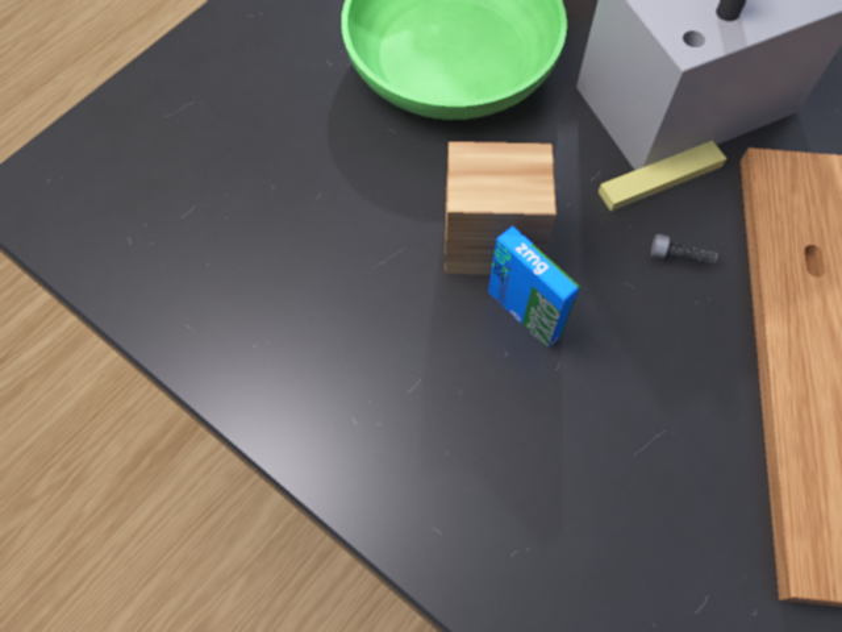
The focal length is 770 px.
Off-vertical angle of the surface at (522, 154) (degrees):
90
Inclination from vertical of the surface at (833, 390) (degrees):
90
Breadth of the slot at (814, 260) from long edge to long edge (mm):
8
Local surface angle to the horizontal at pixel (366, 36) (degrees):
44
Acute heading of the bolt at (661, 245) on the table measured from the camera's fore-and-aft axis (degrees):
74
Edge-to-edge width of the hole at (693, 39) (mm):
10
